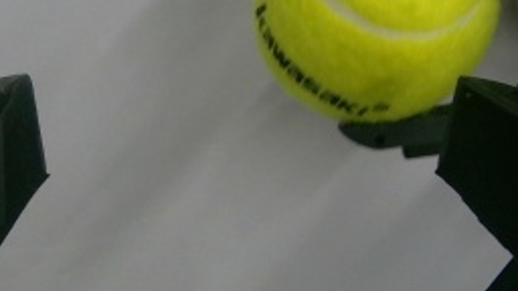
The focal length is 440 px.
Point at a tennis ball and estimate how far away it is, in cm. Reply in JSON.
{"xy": [379, 1], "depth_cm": 10.0}
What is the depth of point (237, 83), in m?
0.209
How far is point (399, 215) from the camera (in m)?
0.216
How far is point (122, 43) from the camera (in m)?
0.205
